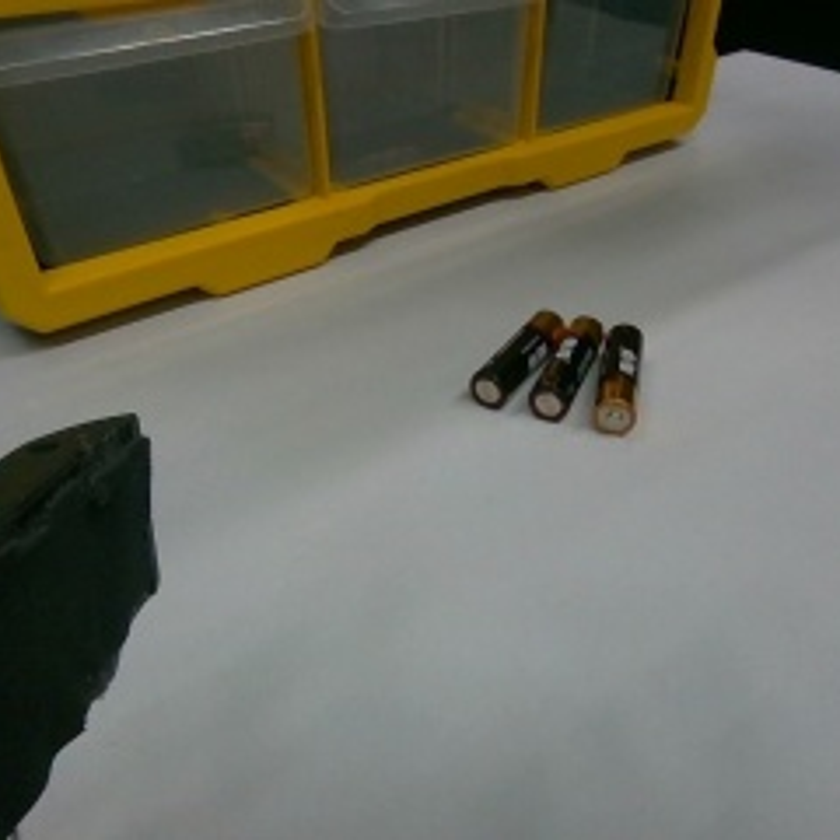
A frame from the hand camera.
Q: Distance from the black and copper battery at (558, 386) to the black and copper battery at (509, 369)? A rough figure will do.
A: 2 cm.
